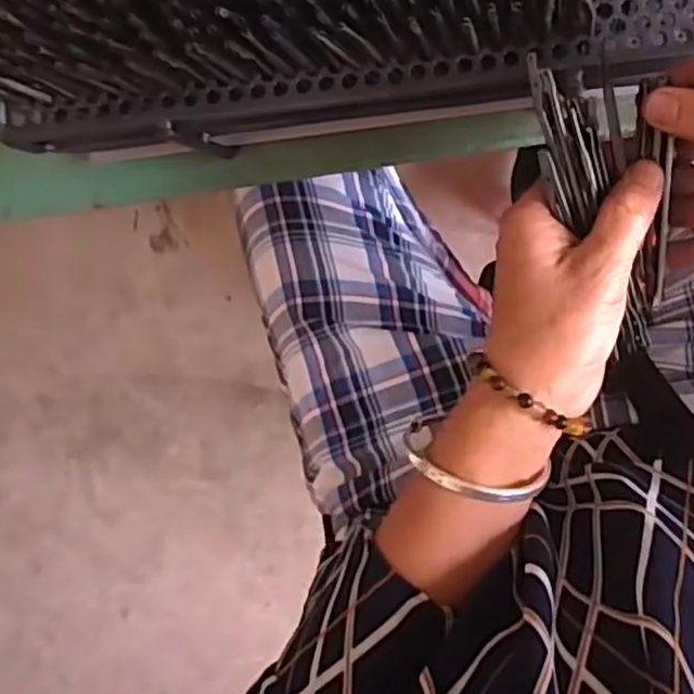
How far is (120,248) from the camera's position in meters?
1.176

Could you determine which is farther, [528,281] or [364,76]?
[364,76]

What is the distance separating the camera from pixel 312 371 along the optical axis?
0.519 metres

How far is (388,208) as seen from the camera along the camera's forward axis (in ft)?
1.794

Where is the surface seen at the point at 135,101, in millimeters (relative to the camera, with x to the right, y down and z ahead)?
(-108, -129, 374)

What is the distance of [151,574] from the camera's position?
1274 mm

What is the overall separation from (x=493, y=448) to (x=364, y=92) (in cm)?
18.7

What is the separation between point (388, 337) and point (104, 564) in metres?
0.960

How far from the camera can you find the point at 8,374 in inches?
51.30

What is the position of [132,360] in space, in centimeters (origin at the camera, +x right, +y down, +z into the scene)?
(-32.4, 0.8, 121.0)

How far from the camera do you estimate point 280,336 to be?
54.8 centimetres

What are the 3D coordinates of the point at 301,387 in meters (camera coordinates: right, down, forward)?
(-0.028, 0.025, 0.534)

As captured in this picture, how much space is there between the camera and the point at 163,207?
1150 mm

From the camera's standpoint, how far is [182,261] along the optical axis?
3.796ft

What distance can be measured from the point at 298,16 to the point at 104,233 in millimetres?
928

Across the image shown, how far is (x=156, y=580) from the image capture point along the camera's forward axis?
4.176 ft

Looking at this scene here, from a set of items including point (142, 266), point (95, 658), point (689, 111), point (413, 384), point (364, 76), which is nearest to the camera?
point (689, 111)

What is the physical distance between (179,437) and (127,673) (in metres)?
0.410

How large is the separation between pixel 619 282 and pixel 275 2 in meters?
0.195

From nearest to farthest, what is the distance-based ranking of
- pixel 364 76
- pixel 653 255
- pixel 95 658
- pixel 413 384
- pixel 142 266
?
pixel 653 255 → pixel 364 76 → pixel 413 384 → pixel 142 266 → pixel 95 658

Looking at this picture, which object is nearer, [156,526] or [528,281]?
[528,281]

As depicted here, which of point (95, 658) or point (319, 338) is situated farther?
point (95, 658)

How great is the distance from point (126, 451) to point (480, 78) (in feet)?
3.443
